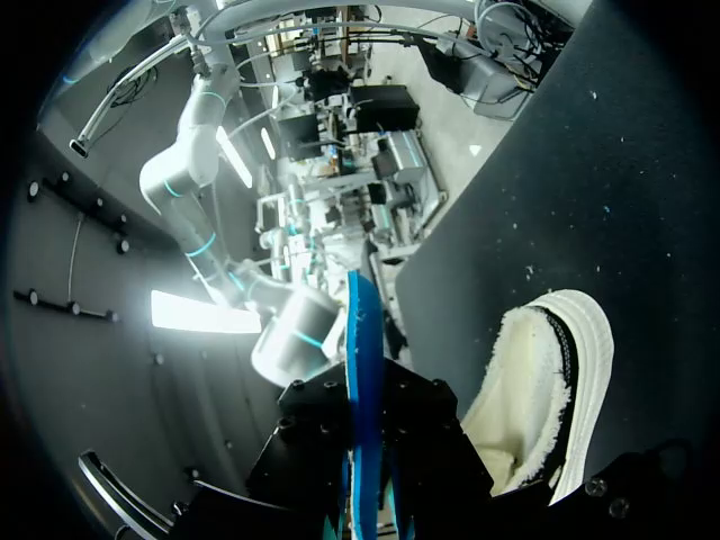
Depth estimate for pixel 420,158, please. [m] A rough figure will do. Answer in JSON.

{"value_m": 1.7}

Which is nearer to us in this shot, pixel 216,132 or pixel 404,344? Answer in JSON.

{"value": "pixel 216,132"}

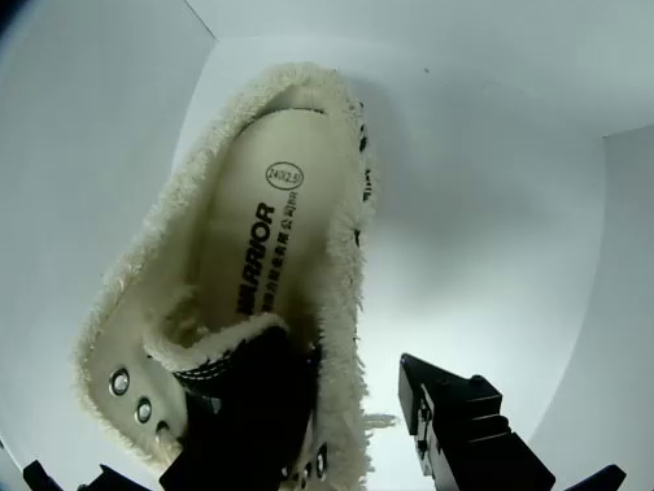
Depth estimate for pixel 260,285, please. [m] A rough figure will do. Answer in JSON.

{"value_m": 0.1}

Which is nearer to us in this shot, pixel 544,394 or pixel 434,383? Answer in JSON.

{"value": "pixel 434,383"}

